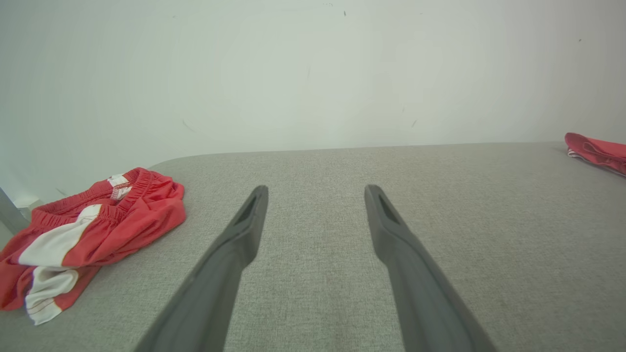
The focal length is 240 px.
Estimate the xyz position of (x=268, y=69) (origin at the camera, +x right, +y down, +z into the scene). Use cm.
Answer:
(-10.0, -26.8, 54.2)

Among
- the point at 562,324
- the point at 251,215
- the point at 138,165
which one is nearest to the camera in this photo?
the point at 251,215

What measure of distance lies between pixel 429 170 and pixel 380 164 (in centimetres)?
7.3

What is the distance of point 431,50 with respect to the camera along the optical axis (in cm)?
52.5

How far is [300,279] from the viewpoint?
0.704ft

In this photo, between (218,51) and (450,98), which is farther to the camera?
(450,98)

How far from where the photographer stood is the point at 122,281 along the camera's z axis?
22.4cm

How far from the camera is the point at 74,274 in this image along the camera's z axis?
210 millimetres

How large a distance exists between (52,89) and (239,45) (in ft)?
1.607

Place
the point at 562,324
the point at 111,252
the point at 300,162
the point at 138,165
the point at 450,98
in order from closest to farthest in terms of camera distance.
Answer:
the point at 562,324
the point at 111,252
the point at 300,162
the point at 450,98
the point at 138,165

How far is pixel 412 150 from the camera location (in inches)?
17.22

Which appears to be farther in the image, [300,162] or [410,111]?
[410,111]

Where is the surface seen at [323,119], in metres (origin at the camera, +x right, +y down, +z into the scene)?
(0.029, -0.169, 0.598)

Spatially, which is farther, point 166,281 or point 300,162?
point 300,162

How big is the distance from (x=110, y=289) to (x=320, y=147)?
510 millimetres

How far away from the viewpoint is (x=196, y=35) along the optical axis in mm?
508

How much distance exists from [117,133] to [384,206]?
0.757 m

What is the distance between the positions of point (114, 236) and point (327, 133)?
49.1cm

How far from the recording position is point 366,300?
0.644 feet

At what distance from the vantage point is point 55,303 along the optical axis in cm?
20.1

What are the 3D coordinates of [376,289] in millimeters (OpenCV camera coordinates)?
(56, 89, 203)

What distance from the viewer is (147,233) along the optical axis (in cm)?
24.9

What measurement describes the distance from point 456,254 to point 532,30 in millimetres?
618
